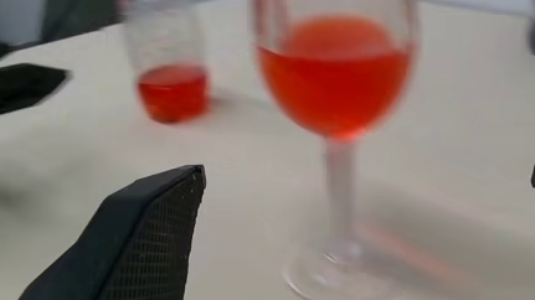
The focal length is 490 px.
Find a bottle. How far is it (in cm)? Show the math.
Location: (165, 41)
Endpoints: (125, 34), (196, 20)
Size in the image = √((196 - 125)² + (34 - 20)²) = 72 px
True size ≈ 5.8 cm
Distance from the camera = focal length × true size / size in the image = 490 × 5.8 / 72 = 39.5 cm
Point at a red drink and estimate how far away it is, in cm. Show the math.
Location: (335, 75)
Endpoints: (283, 108), (391, 38)
Size in the image = √((391 - 283)² + (108 - 38)²) = 129 px
True size ≈ 5.3 cm
Distance from the camera = focal length × true size / size in the image = 490 × 5.3 / 129 = 20.1 cm
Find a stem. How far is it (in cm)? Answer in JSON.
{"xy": [341, 248], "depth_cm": 26.6}
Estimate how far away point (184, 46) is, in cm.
40.9
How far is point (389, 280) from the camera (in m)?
0.261
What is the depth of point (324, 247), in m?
0.284
